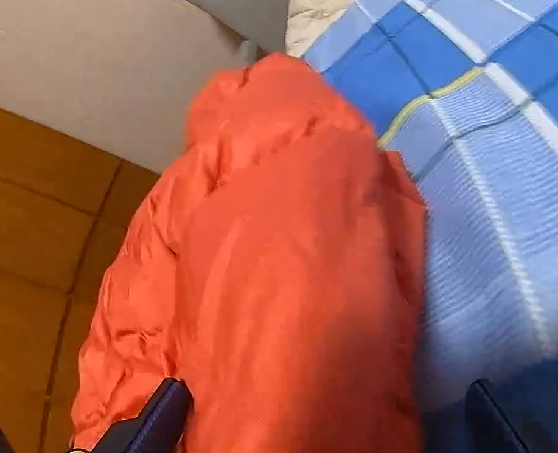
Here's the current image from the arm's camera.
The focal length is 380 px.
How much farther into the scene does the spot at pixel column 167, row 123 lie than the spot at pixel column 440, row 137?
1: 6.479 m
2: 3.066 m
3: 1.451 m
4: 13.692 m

3

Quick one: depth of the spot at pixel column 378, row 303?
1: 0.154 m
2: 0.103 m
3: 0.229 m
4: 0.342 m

2

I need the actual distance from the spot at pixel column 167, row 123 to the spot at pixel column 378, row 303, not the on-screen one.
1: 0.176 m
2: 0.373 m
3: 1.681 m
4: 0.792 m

3

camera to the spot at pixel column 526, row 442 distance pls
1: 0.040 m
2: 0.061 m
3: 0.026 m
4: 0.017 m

2

